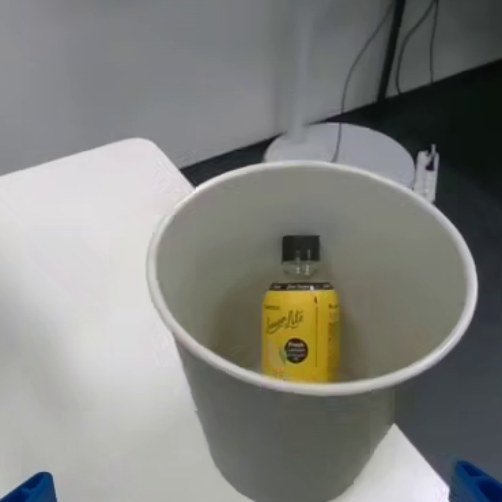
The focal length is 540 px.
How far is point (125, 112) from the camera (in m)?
1.72
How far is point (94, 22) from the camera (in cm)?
147.3
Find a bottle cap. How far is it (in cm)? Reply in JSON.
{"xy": [291, 249], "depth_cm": 42.8}
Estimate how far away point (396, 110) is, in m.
2.33
